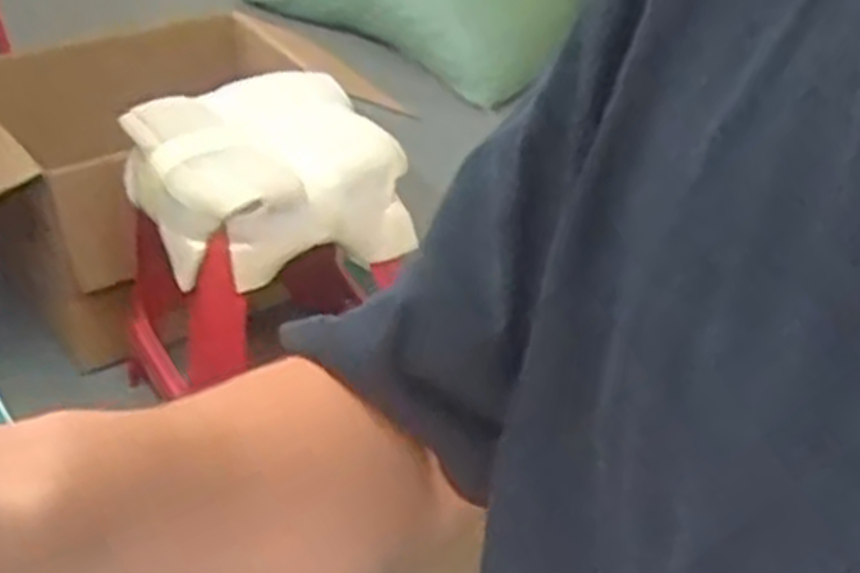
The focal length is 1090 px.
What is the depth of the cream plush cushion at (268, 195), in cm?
140.7
